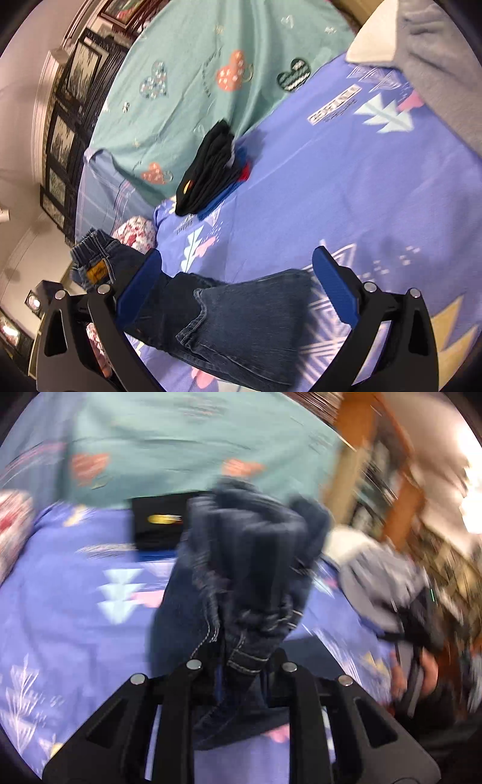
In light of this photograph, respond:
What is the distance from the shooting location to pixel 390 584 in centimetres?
50.5

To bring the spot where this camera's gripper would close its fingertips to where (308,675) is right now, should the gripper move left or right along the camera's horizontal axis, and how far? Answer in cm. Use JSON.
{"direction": "right", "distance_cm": 2.9}

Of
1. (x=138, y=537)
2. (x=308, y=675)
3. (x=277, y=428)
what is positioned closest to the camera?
(x=308, y=675)

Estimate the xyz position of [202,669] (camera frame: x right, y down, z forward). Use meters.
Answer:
(-0.017, 0.038, 0.073)

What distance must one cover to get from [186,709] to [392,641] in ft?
1.964

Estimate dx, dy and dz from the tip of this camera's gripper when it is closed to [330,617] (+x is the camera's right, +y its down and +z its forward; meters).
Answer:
(0.243, 0.057, 0.328)

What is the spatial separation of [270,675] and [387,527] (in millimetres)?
2216

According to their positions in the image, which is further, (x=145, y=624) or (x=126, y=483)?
(x=126, y=483)

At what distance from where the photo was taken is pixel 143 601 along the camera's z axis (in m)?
0.327

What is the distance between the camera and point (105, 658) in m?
0.208

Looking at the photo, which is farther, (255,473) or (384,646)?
(255,473)

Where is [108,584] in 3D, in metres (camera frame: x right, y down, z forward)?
(-0.281, 0.002, 0.321)

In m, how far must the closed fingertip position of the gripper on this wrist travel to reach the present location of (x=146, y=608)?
0.259

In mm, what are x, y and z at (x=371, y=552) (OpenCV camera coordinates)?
(520, -122, 596)

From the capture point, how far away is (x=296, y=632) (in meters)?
0.374

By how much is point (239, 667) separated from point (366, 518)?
1.741 meters

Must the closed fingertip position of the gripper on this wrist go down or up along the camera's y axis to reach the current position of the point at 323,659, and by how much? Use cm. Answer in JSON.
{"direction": "down", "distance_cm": 11.7}

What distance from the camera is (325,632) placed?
1.306ft

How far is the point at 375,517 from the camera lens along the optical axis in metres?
1.375

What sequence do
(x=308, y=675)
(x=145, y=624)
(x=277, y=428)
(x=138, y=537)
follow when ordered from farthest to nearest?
(x=277, y=428) > (x=138, y=537) > (x=145, y=624) > (x=308, y=675)

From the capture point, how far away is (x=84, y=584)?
292 millimetres

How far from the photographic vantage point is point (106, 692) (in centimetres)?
17.0

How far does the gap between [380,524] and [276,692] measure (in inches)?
88.75

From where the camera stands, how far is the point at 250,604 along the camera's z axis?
0.086m

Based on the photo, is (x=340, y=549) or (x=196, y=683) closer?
(x=196, y=683)

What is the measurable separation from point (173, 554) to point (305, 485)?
0.740m

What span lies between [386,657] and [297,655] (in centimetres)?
27.2
